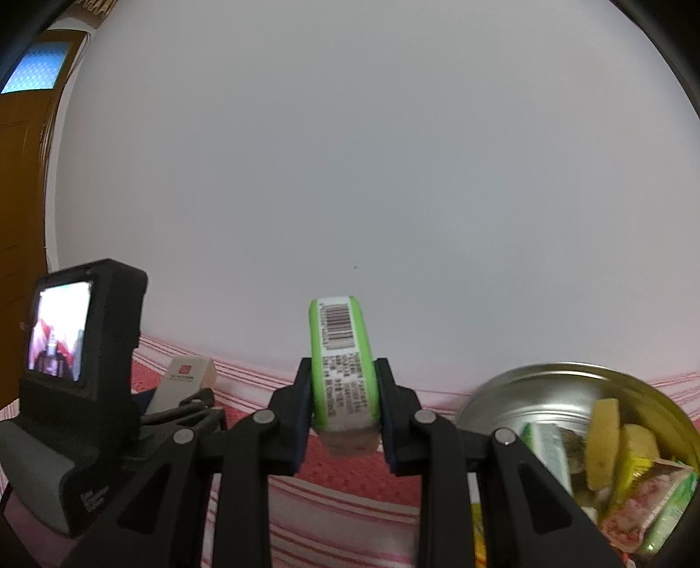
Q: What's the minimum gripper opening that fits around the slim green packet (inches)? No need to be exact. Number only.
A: 1
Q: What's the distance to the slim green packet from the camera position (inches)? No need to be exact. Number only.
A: 4
